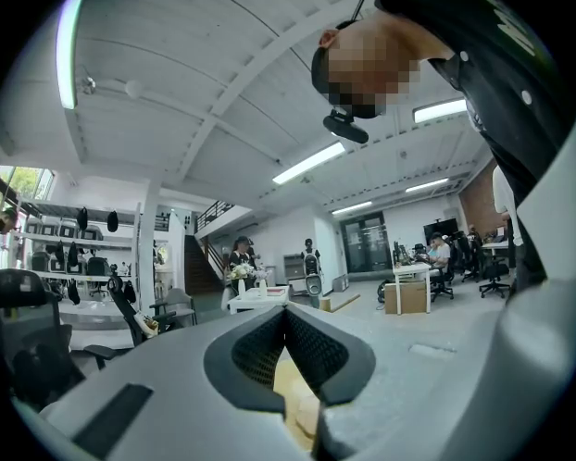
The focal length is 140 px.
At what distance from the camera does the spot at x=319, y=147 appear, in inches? Around 84.7 inches.
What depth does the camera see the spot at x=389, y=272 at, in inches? Around 186.2 inches.
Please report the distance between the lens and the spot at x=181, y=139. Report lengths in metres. Around 1.542 metres.
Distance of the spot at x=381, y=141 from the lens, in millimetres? Around 1962 millimetres.
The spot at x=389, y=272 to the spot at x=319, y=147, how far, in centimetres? Around 530.7 centimetres.
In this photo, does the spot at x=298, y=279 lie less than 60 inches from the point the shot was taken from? No.
